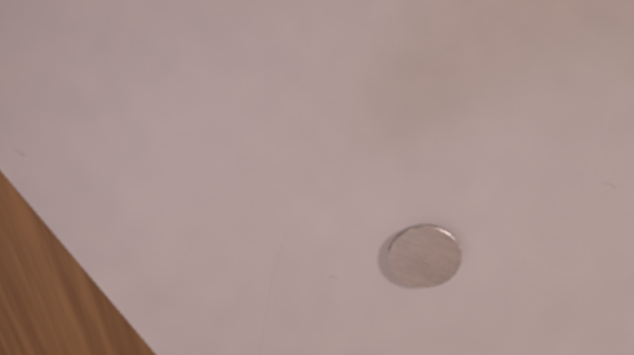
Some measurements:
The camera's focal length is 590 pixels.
From the viewpoint of this photo, the spot at pixel (611, 280) is 7.0 in away.
The coin near (424, 255) is at a depth of 7.1 in.
Given the spot at pixel (243, 17) and the spot at pixel (91, 190), the farther one from the lens is the spot at pixel (91, 190).
The camera is separated from the spot at pixel (132, 296) by 8.0 in.
The spot at pixel (483, 53) sits 6.0 in from the camera.
Seen from the camera, the spot at pixel (445, 150) lies at a depth of 6.5 in.
Looking through the camera, the spot at pixel (600, 278) is about 7.0 in away.
